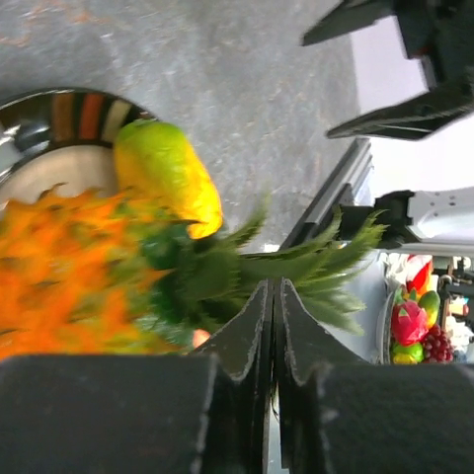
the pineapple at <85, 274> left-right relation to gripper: Left.
